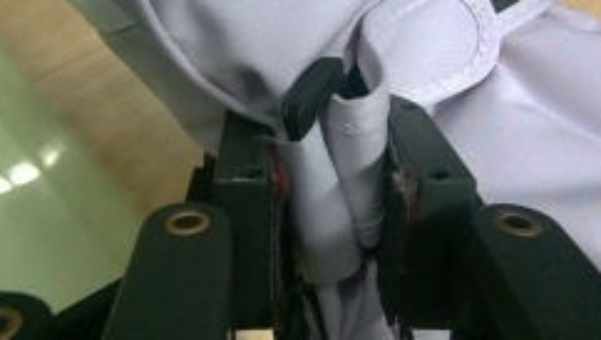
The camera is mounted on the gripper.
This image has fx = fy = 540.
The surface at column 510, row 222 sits 2.9 inches from the camera.
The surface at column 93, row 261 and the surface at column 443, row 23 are 7.9 inches apart.
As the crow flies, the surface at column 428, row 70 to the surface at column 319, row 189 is 1.3 inches.
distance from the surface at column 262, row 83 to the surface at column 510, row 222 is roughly 1.6 inches
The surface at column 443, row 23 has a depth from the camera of 4.0 inches.
